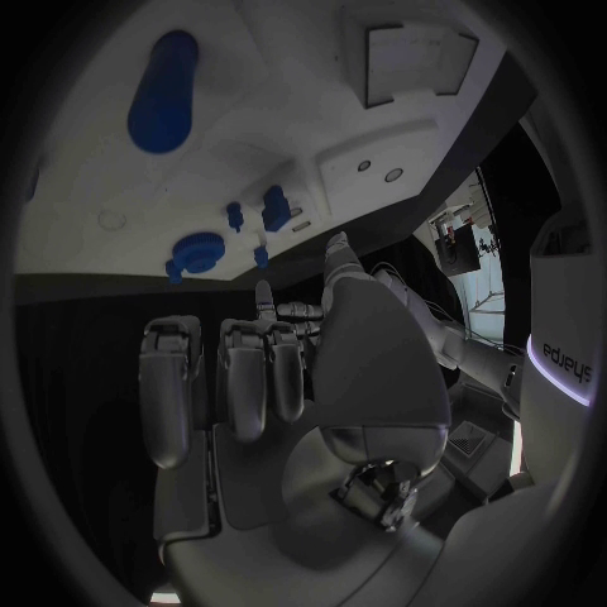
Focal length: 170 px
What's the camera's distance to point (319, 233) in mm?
Around 281 mm.
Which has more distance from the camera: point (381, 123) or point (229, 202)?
Point (229, 202).
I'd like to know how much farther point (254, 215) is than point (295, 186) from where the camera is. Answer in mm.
Around 33 mm.
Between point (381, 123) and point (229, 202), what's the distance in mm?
Around 137 mm.
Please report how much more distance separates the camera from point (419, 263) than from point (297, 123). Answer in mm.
Around 1100 mm.
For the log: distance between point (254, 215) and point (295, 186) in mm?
Around 55 mm.
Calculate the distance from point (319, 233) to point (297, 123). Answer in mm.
Around 200 mm.
